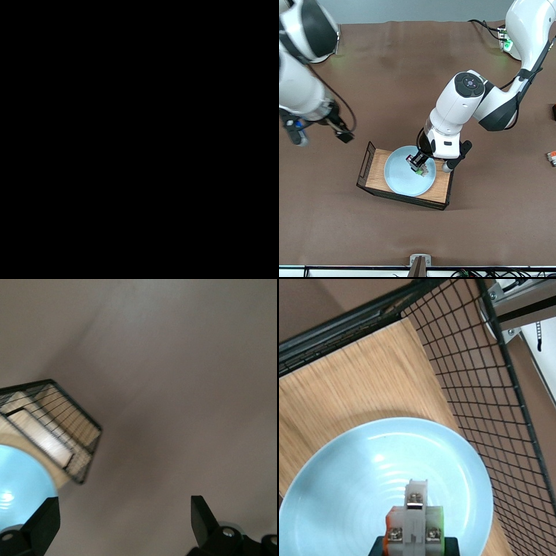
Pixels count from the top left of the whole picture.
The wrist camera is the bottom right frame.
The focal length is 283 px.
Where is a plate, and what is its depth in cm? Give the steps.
Pixel: (344, 496)
Endpoints: (280, 510), (489, 484)
Span in the image = √((489 - 280)² + (510 - 484)²) = 211 px
True span ≈ 17.1 cm
Depth = focal length · true span / span in the image = 283 · 17.1 / 211 = 22.9 cm
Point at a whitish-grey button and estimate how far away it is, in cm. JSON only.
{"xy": [414, 534], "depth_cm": 14.0}
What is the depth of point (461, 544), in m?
0.269
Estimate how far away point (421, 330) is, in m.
0.220
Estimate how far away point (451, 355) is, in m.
0.209
